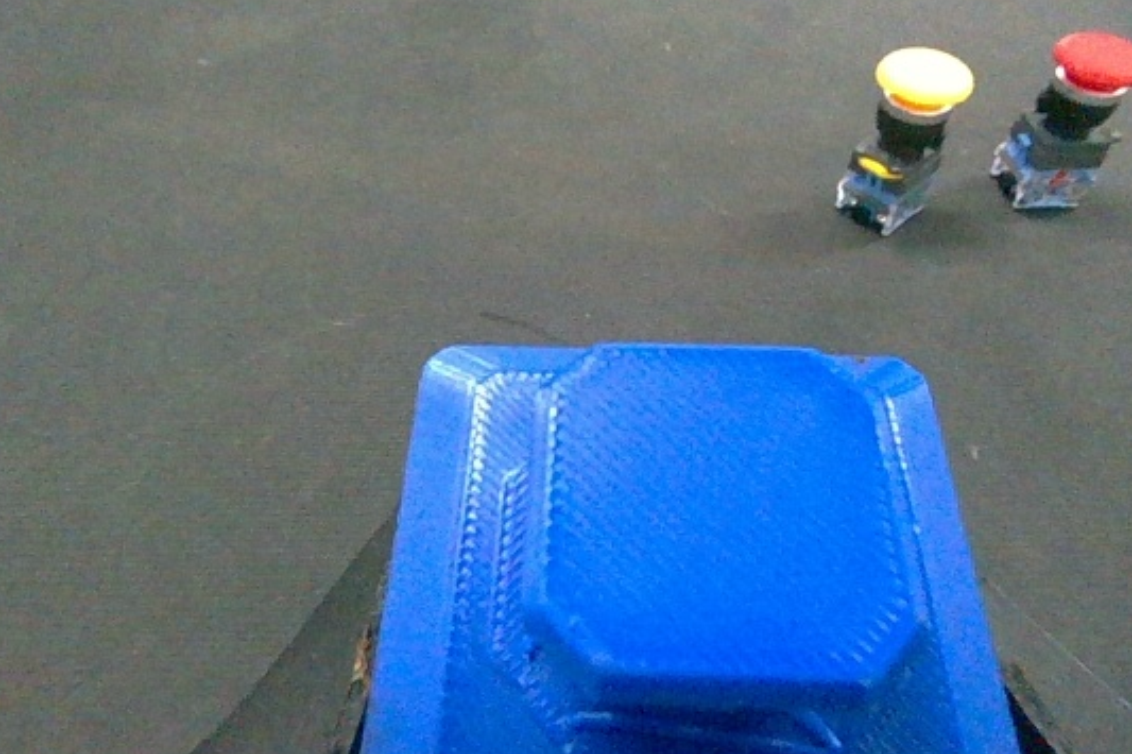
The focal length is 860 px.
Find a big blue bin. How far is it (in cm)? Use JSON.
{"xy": [684, 591], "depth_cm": 6.0}
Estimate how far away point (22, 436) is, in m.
0.329
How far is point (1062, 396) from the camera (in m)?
0.342
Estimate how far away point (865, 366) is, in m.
0.075
